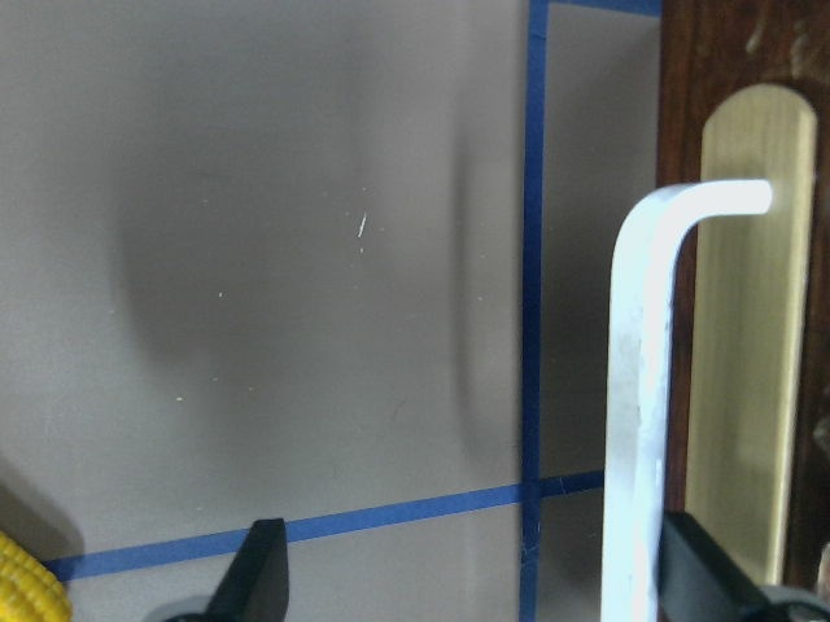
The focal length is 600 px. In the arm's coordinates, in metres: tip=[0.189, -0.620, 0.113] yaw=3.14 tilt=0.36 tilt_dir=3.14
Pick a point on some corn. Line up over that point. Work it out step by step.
Corn: pixel (33, 596)
Spot straight below the gripper: (356, 415)
Gap right in the picture ≈ -0.123 m
Gap up in the picture ≈ -0.042 m
Picture right, in the arm's axes = (cos(yaw), sin(yaw)) = (cos(3.14), sin(3.14)) = (-1.000, 0.002)
Picture up, in the arm's axes = (-sin(yaw), cos(yaw)) = (-0.002, -1.000)
Move = gap right × picture right + gap up × picture up = -0.123 × (-1.000, 0.002) + (-0.042) × (-0.002, -1.000) = (0.123, 0.042) m
Target = tip + move = (0.189, -0.620) + (0.123, 0.042) = (0.312, -0.578) m
Distance to move = √(0.123² + 0.042²) = 0.130 m
Lined up already (within 0.02 m)? 0.130 ≥ 0.02, so no
